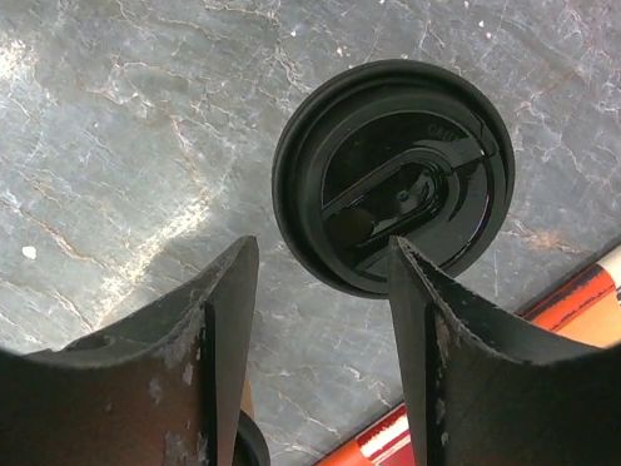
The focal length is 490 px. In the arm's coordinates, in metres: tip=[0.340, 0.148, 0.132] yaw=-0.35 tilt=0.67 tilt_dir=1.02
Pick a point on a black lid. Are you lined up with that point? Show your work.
Black lid: pixel (398, 148)
Where the gripper would land if it went straight down: (312, 226)
Error right in the picture ≈ 0.031 m
Error up in the picture ≈ 0.026 m
Picture right, in the arm's axes = (cos(yaw), sin(yaw)) = (cos(-0.35), sin(-0.35)) = (0.939, -0.343)
Picture up, in the arm's axes = (-sin(yaw), cos(yaw)) = (0.343, 0.939)
Move = error right × picture right + error up × picture up = 0.031 × (0.939, -0.343) + 0.026 × (0.343, 0.939) = (0.038, 0.014) m
Target = tip + move = (0.340, 0.148) + (0.038, 0.014) = (0.378, 0.162) m
Distance to move = √(0.038² + 0.014²) = 0.040 m
Lined up (within 0.02 m)? 0.040 ≥ 0.02, so no
